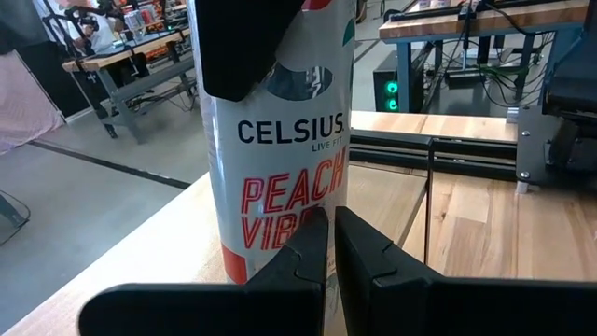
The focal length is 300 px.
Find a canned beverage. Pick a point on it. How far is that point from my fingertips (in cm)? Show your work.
Where the fingertips would meet: at (328, 223), depth ≈ 11.0 cm
Canned beverage: at (278, 133), depth ≈ 9.4 cm
Forward = object depth - fingertip depth = 9.4 - 11.0 = -1.6 cm
Right of the fingertips ≈ -1.7 cm
Down from the fingertips ≈ -3.0 cm
Distance = sqrt(forward^2 + right^2 + down^2) = sqrt((-1.6)^2 + (-1.7)^2 + (-3.0)^2) = 3.8 cm
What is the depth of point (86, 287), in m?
0.21
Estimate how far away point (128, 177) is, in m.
2.47
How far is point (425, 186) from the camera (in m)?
0.23
